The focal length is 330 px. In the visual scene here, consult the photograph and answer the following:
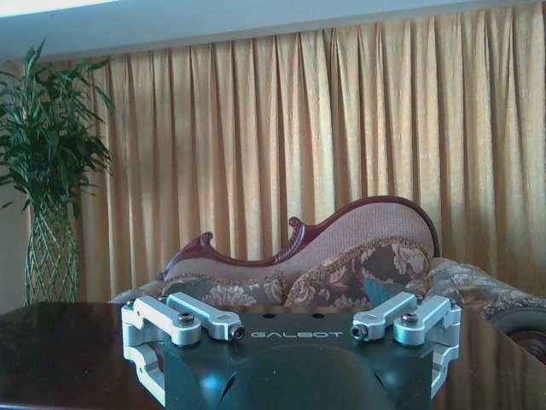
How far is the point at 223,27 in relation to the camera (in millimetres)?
2281

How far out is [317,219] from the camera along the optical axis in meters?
2.507

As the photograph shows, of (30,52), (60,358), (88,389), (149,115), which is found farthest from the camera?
(149,115)

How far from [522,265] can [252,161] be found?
2.060 metres

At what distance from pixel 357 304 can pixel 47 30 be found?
2576 mm

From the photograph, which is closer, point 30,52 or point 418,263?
point 418,263

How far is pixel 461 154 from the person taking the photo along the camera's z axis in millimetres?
2369

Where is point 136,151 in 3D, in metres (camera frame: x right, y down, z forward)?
(-1.106, -0.464, 2.762)

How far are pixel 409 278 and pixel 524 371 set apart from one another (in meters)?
1.144

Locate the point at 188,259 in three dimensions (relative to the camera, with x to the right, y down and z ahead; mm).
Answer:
(-515, 328, 2114)

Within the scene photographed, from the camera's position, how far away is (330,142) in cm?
245.5

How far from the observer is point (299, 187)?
8.290 feet

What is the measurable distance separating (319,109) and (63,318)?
7.002ft

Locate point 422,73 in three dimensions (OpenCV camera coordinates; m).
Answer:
(1.114, -0.977, 2.411)

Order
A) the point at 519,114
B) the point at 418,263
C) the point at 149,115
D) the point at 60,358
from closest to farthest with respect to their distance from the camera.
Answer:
the point at 60,358 → the point at 418,263 → the point at 519,114 → the point at 149,115

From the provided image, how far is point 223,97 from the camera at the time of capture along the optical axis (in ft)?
8.631

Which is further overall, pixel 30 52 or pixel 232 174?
pixel 232 174

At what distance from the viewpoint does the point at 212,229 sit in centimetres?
264.2

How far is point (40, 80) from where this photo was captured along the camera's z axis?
7.355 ft

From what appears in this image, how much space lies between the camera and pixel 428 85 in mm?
2401

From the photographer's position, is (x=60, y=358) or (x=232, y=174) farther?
(x=232, y=174)

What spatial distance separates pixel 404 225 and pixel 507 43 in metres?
1.611

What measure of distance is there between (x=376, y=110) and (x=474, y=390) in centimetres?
229.1
